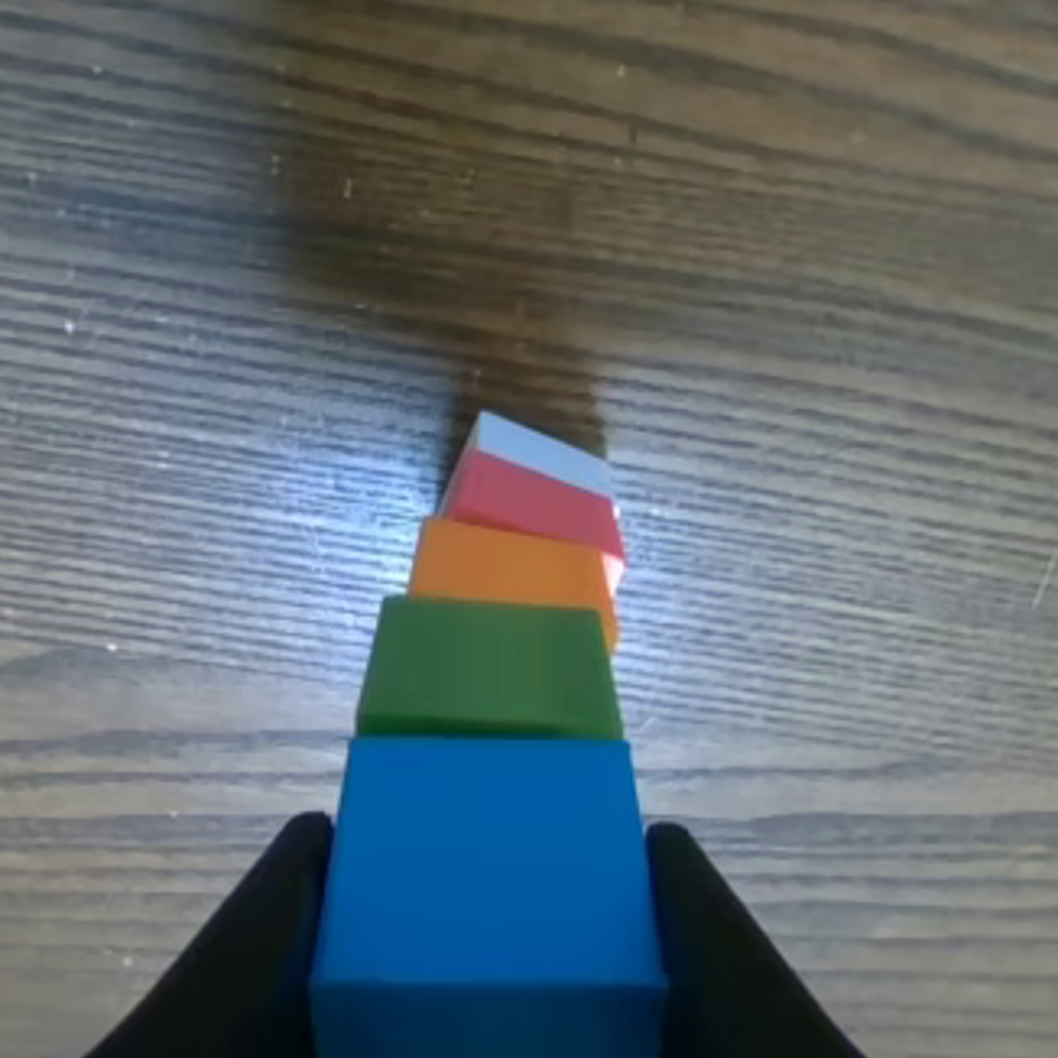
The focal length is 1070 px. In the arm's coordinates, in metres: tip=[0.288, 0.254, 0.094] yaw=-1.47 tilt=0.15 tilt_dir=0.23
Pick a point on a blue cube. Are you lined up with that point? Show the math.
Blue cube: pixel (488, 949)
Spot straight below the gripper: (478, 882)
Gap right in the picture ≈ 0.002 m
Gap up in the picture ≈ 0.009 m (measured parallel to the ground, though from here the point appears below the landing spot)
Picture right, in the arm's axes = (cos(yaw), sin(yaw)) = (cos(-1.47), sin(-1.47)) = (0.101, -0.995)
Picture up, in the arm's axes = (-sin(yaw), cos(yaw)) = (0.995, 0.101)
Move = gap right * picture right + gap up * picture up = 0.002 * (0.101, -0.995) + 0.009 * (0.995, 0.101) = (0.009, -0.001) m
Target = tip + move = (0.288, 0.254) + (0.009, -0.001) = (0.297, 0.253) m
Distance to move = sqrt(0.009^2 + (-0.001)^2) = 0.009 m
Lined up (within 0.02 m)? 0.009 < 0.02, so yes
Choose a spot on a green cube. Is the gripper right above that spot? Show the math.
Green cube: pixel (488, 673)
Spot straight below the gripper: (478, 882)
Gap right in the picture ≈ 0.000 m
Gap up in the picture ≈ 0.012 m
Picture right, in the arm's axes = (cos(yaw), sin(yaw)) = (cos(-1.47), sin(-1.47)) = (0.101, -0.995)
Picture up, in the arm's axes = (-sin(yaw), cos(yaw)) = (0.995, 0.101)
Move = gap right * picture right + gap up * picture up = 0.000 * (0.101, -0.995) + 0.012 * (0.995, 0.101) = (0.012, 0.001) m
Target = tip + move = (0.288, 0.254) + (0.012, 0.001) = (0.300, 0.255) m
Distance to move = sqrt(0.012^2 + 0.001^2) = 0.012 m
Lined up (within 0.02 m)? 0.012 < 0.02, so yes
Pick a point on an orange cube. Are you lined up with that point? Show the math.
Orange cube: pixel (514, 569)
Spot straight below the gripper: (478, 882)
Gap right in the picture ≈ 0.003 m
Gap up in the picture ≈ 0.013 m
Picture right, in the arm's axes = (cos(yaw), sin(yaw)) = (cos(-1.47), sin(-1.47)) = (0.101, -0.995)
Picture up, in the arm's axes = (-sin(yaw), cos(yaw)) = (0.995, 0.101)
Move = gap right * picture right + gap up * picture up = 0.003 * (0.101, -0.995) + 0.013 * (0.995, 0.101) = (0.013, -0.002) m
Target = tip + move = (0.288, 0.254) + (0.013, -0.002) = (0.301, 0.252) m
Distance to move = sqrt(0.013^2 + (-0.002)^2) = 0.013 m
Lined up (within 0.02 m)? 0.013 < 0.02, so yes
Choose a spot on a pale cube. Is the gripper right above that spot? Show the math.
Pale cube: pixel (537, 459)
Spot straight below the gripper: (478, 882)
Gap right in the picture ≈ 0.007 m
Gap up in the picture ≈ 0.016 m
Picture right, in the arm's axes = (cos(yaw), sin(yaw)) = (cos(-1.47), sin(-1.47)) = (0.101, -0.995)
Picture up, in the arm's axes = (-sin(yaw), cos(yaw)) = (0.995, 0.101)
Move = gap right * picture right + gap up * picture up = 0.007 * (0.101, -0.995) + 0.016 * (0.995, 0.101) = (0.017, -0.005) m
Target = tip + move = (0.288, 0.254) + (0.017, -0.005) = (0.305, 0.249) m
Distance to move = sqrt(0.017^2 + (-0.005)^2) = 0.018 m
Lined up (within 0.02 m)? 0.018 < 0.02, so yes
